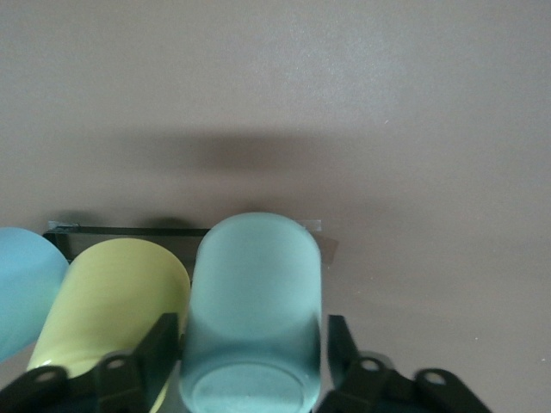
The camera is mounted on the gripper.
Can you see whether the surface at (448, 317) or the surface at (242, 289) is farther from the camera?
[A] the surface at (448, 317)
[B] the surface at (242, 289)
[A]
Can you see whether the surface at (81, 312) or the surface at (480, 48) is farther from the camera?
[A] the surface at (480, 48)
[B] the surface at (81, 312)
[A]
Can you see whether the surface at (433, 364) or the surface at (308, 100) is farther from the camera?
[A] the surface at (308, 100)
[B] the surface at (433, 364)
[B]
